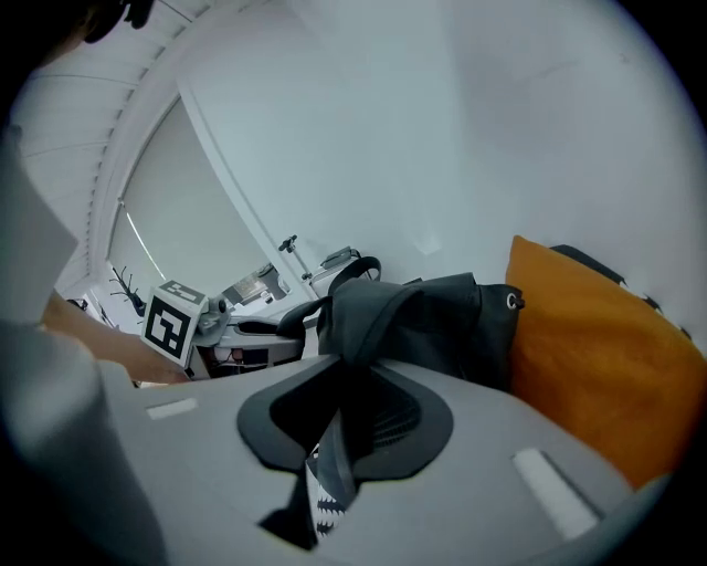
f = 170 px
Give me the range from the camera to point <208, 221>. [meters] Roughly 1.185 meters
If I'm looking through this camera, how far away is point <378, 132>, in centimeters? Roughly 79.6 centimeters
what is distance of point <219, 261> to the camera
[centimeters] Roughly 138.5 centimeters
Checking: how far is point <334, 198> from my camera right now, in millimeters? Roughly 1002 millimeters
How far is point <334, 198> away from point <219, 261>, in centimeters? Roughly 130.7 centimeters
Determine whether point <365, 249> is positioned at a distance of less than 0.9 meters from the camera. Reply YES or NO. NO
